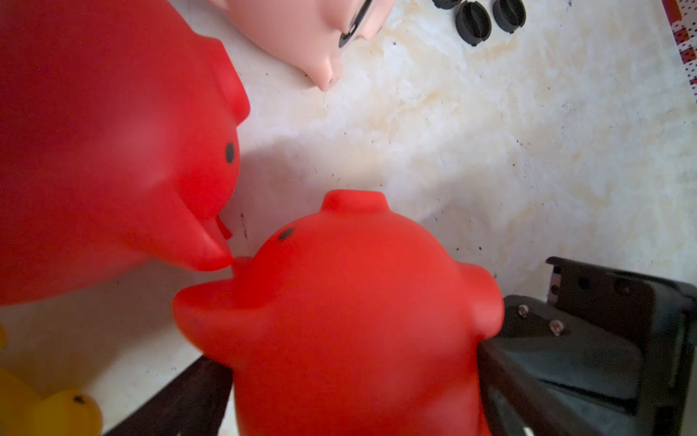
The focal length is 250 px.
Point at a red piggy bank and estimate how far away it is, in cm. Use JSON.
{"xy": [347, 324], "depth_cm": 7.3}
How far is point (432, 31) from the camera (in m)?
0.210
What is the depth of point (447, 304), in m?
0.082
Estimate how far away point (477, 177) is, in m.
0.214
